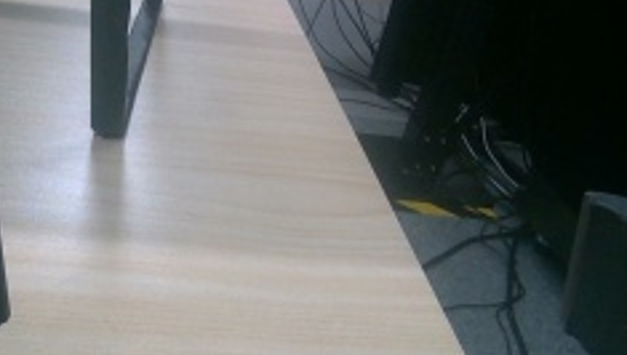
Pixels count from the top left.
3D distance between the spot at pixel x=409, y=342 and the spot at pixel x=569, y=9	4.0 ft.
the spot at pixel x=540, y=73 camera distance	4.2 ft.
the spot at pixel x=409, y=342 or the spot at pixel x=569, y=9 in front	The spot at pixel x=409, y=342.
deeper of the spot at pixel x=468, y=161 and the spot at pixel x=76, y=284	The spot at pixel x=468, y=161.
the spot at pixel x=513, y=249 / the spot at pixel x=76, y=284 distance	3.9 ft.
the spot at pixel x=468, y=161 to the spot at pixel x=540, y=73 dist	0.8 ft.
